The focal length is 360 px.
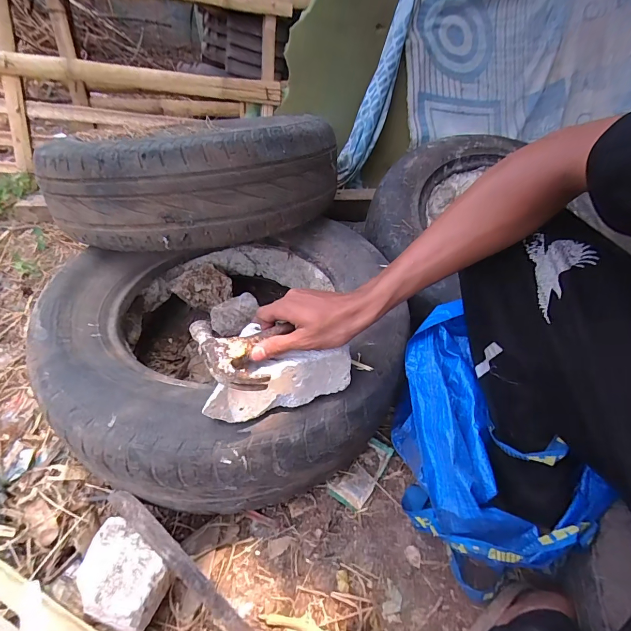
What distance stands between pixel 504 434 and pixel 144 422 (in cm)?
47.2

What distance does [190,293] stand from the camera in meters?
0.755

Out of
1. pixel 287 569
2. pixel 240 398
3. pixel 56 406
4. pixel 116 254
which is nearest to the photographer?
pixel 240 398

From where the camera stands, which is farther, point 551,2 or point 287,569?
point 551,2

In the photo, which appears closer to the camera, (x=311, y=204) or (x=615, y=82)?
(x=311, y=204)

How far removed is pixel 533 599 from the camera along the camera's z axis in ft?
1.536

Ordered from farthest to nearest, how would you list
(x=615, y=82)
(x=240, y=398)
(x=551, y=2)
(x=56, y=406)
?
(x=615, y=82), (x=551, y=2), (x=56, y=406), (x=240, y=398)

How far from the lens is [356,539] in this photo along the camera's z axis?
21.74 inches

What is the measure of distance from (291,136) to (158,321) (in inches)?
20.42

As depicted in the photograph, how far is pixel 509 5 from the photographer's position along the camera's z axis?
3.187 feet

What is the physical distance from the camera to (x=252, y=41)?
106.6 cm

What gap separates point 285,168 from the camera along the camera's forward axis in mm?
606

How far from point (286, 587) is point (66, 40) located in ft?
4.429

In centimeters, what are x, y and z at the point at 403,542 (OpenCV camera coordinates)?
(13.2, 34.2, 55.6)

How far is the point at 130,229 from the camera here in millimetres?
583

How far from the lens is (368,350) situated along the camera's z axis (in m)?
0.533

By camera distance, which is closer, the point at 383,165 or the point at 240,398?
the point at 240,398

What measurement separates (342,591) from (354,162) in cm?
100.4

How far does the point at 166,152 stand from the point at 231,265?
0.317 metres

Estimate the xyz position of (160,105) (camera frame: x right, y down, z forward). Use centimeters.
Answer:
(-46.7, -63.2, 107.7)

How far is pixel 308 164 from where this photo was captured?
0.645 m

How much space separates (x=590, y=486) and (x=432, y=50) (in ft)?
3.735

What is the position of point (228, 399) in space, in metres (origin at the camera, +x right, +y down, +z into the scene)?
(-0.096, 0.092, 0.403)
